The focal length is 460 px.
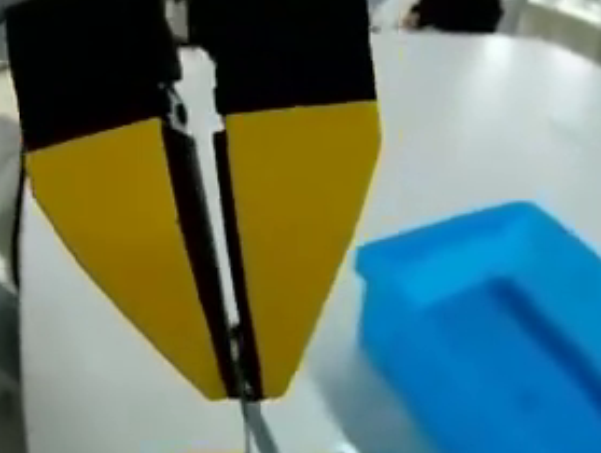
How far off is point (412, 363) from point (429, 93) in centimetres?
44.4

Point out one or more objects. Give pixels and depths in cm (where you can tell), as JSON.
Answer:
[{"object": "thin metal tweezers", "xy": [257, 449]}, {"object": "container", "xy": [541, 393], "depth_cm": 19.4}]

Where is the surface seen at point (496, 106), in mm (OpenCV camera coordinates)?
(250, -151, 529)

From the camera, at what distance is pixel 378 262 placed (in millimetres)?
193

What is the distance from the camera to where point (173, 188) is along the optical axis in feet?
0.204

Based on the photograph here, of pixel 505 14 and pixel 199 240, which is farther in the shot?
pixel 505 14

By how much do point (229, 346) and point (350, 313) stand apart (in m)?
0.169

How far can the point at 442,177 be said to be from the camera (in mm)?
368

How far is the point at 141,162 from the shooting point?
0.198ft

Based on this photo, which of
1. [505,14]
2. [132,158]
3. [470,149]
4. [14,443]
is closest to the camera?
[132,158]

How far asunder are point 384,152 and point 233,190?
355mm

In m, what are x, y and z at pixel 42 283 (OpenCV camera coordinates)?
(-0.156, 0.035, 0.244)

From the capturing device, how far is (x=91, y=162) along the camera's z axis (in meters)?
0.059

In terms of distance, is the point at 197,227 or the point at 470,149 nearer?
the point at 197,227

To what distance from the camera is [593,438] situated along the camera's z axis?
0.170m

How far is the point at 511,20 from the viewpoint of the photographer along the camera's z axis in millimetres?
1544

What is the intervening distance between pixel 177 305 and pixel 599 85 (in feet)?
3.054

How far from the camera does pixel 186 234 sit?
6.5 cm
